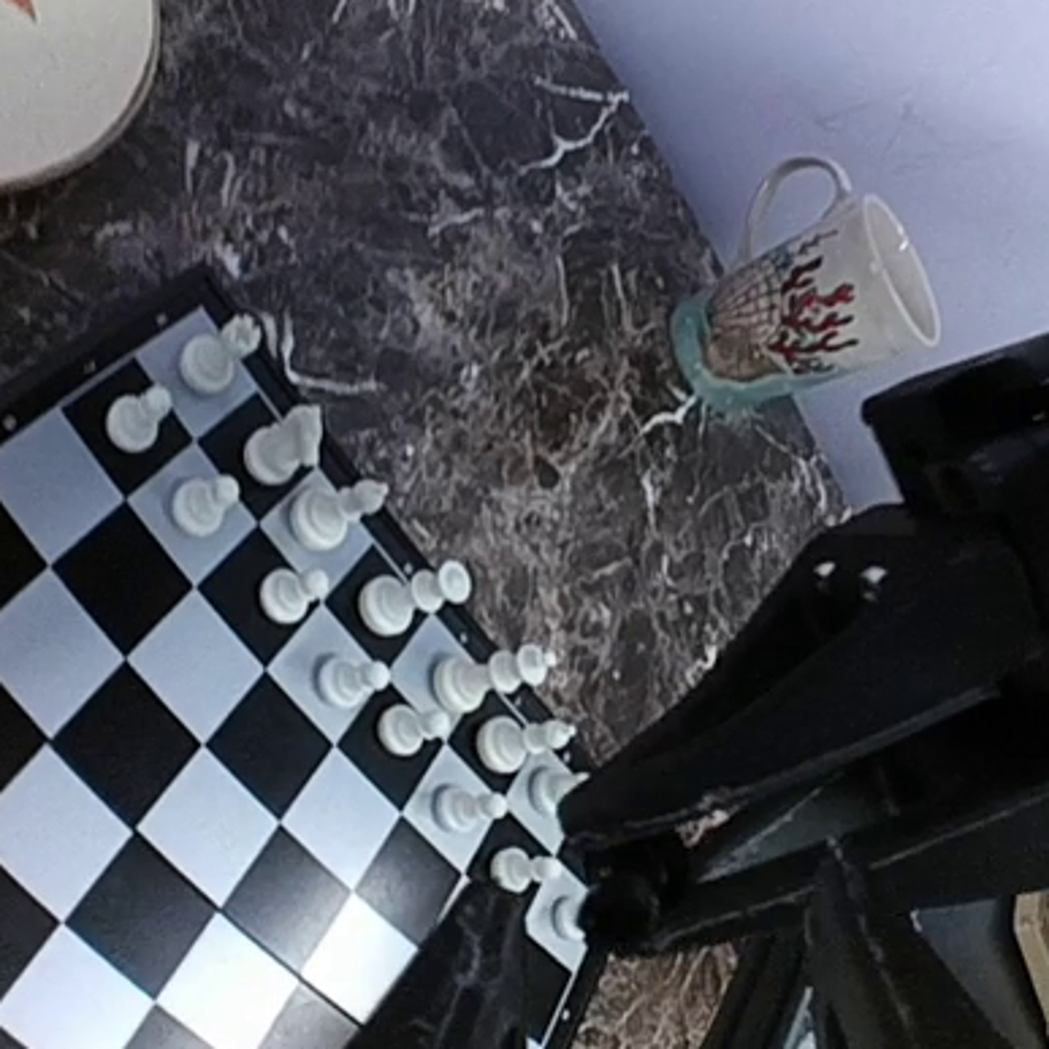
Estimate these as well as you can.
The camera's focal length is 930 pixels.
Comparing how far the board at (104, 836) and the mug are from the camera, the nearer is the board.
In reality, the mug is fifteen centimetres wide.
